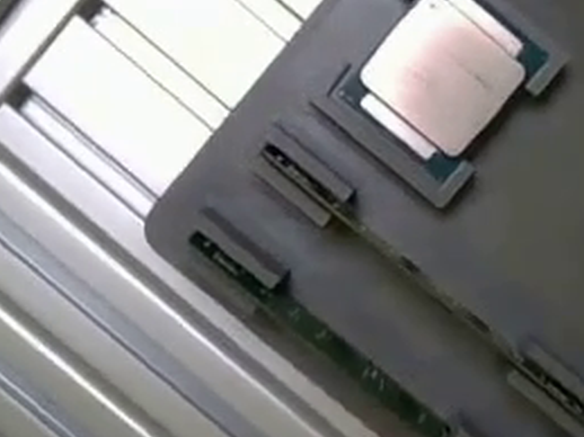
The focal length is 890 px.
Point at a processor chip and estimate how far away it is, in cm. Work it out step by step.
Location: (445, 75)
Edges: (393, 29), (497, 112)
Size in the image = √((497 - 393)² + (112 - 29)²) = 133 px
Real size ≈ 4.2 cm
Depth = focal length × real size / size in the image = 890 × 4.2 / 133 = 28.1 cm
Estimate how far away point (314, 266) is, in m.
0.303
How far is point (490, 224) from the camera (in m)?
0.300
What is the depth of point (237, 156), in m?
0.302
